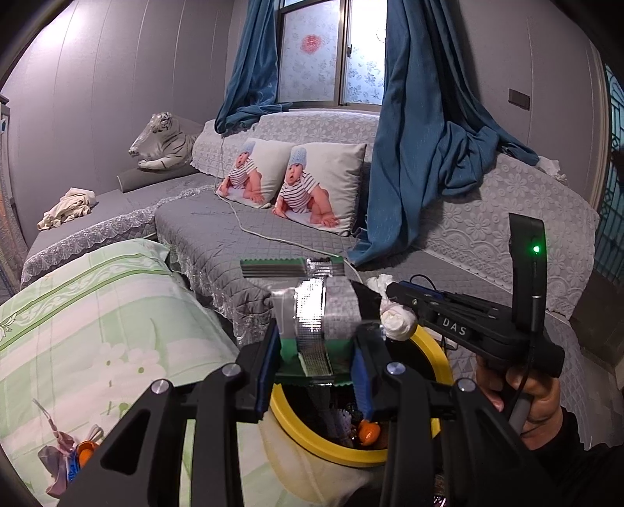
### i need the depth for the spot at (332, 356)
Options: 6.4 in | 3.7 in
3.7 in

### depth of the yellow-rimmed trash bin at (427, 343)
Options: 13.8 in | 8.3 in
13.8 in

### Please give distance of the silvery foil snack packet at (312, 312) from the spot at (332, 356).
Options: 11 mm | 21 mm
21 mm

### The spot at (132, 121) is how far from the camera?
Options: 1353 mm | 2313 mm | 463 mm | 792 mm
1353 mm

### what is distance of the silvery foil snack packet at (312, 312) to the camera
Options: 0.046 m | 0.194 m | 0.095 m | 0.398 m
0.095 m

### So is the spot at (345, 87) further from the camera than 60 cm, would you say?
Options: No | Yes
Yes

